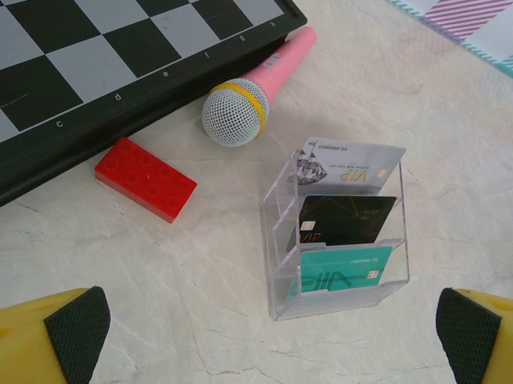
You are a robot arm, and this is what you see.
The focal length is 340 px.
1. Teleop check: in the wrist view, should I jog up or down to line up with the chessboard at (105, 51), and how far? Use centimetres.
up: 5.0 cm
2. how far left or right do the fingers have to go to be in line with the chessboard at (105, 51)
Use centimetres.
left: 11.3 cm
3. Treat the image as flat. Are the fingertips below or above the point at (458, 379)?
above
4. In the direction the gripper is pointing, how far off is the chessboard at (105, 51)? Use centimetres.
17.8 cm
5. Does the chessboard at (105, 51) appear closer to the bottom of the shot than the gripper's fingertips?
no
